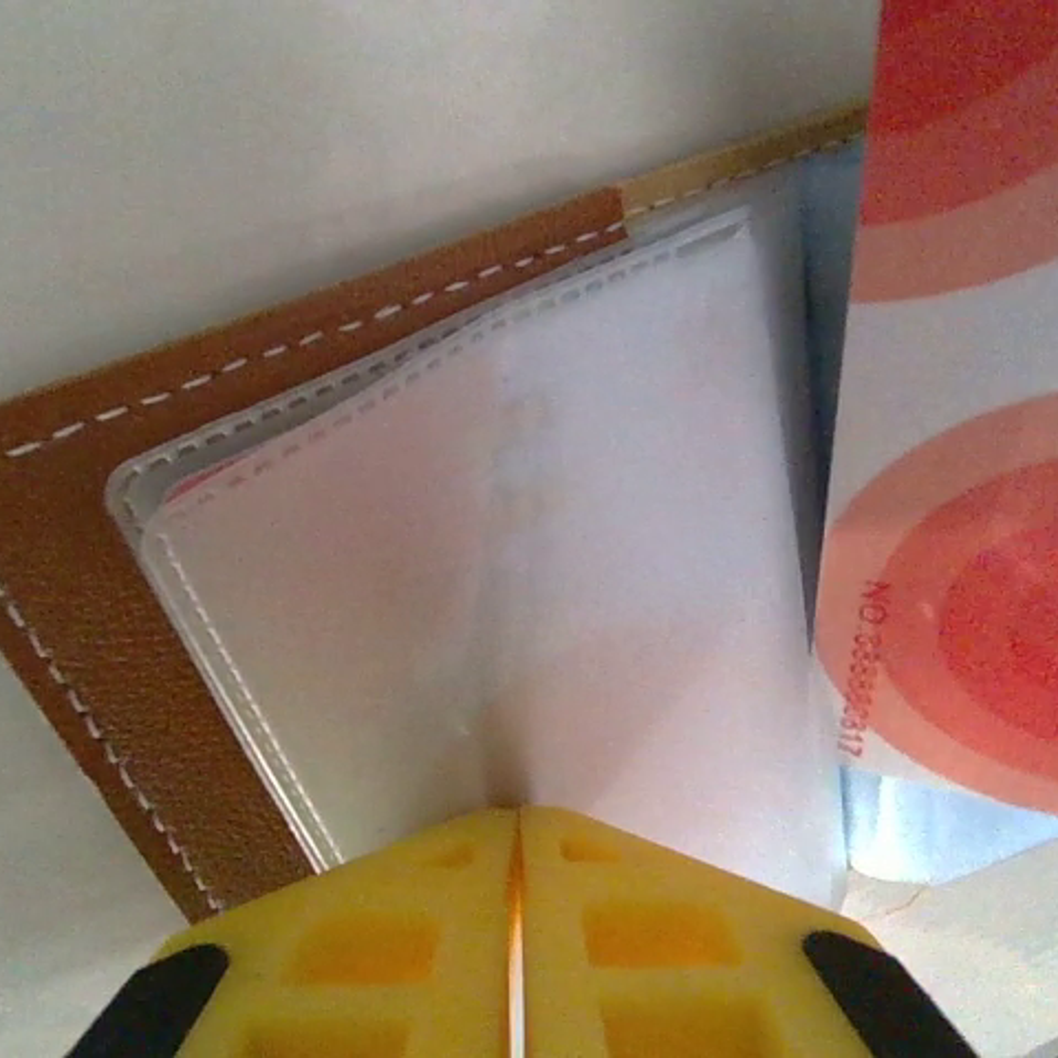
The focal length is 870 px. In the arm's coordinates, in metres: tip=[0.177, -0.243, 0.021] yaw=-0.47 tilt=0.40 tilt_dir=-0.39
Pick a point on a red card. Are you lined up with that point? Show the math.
Red card: pixel (1028, 441)
Going straight down, the gripper lands at: (490, 809)
Error right in the picture ≈ 0.035 m
Error up in the picture ≈ 0.048 m
Picture right, in the arm's axes = (cos(yaw), sin(yaw)) = (cos(-0.47), sin(-0.47)) = (0.892, -0.453)
Picture up, in the arm's axes = (-sin(yaw), cos(yaw)) = (0.453, 0.892)
Move = error right × picture right + error up × picture up = 0.035 × (0.892, -0.453) + 0.048 × (0.453, 0.892) = (0.053, 0.027) m
Goal = tip + move = (0.177, -0.243) + (0.053, 0.027) = (0.230, -0.216) m
Distance to move = √(0.053² + 0.027²) = 0.059 m
Lined up (within 0.02 m)? 0.059 ≥ 0.02, so no
